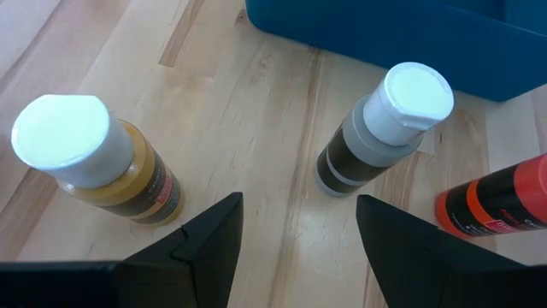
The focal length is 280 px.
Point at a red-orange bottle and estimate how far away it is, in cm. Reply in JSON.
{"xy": [496, 205], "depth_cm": 14.4}
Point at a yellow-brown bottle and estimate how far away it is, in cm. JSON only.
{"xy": [95, 162], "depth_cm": 8.4}
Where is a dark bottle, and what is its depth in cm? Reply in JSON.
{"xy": [380, 128], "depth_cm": 11.0}
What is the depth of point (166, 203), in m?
0.144
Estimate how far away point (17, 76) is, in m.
0.197
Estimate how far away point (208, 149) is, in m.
0.190
